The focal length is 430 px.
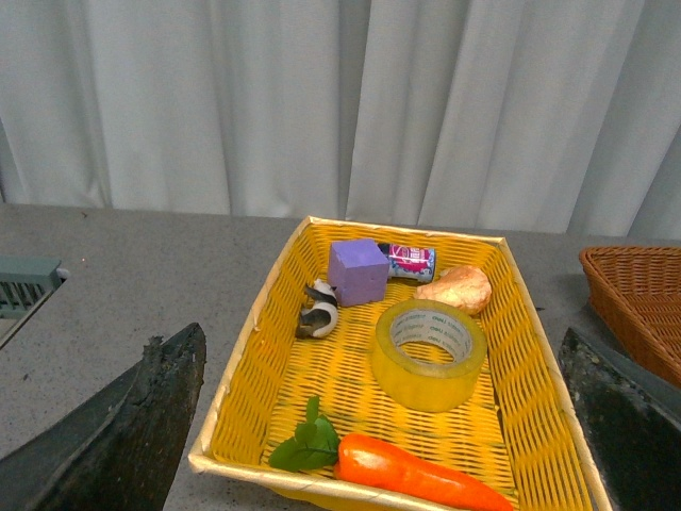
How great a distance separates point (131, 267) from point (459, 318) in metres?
0.445

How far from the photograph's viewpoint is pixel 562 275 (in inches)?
25.01

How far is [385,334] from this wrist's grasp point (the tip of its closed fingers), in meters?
0.328

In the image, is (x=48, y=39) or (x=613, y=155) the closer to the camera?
(x=48, y=39)

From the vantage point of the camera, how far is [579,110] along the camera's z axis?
2.036 ft

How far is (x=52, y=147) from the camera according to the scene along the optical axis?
0.670 metres

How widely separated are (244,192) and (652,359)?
0.605 meters

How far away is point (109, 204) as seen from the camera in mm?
741

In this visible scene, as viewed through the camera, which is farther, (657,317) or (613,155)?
(613,155)

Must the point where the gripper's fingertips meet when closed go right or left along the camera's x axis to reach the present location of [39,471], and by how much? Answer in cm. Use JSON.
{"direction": "left", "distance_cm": 5.2}

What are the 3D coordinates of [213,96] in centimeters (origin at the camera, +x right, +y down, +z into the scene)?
(-18.7, -24.5, 62.5)

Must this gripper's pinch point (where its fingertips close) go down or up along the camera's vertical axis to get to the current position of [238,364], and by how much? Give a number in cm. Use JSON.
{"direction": "down", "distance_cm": 6.9}

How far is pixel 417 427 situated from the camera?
39.7cm

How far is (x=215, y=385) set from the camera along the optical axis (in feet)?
1.406

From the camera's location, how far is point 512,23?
1.815ft

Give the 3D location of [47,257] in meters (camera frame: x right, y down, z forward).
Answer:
(-0.421, -0.007, 0.605)

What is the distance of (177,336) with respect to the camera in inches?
3.55

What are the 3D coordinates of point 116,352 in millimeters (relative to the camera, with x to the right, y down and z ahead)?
(-243, 99, 459)

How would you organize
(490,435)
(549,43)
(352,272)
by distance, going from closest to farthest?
(490,435)
(352,272)
(549,43)

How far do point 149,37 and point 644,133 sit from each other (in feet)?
2.454

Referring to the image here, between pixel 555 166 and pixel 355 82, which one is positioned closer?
pixel 355 82

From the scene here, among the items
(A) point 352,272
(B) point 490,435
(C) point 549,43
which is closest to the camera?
(B) point 490,435

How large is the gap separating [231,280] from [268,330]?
0.171m

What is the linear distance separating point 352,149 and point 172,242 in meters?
0.315

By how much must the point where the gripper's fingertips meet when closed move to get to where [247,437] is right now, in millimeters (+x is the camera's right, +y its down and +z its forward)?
(-86, 124, 242)

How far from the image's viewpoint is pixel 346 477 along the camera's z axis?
1.066 ft

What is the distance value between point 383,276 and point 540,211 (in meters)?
0.368
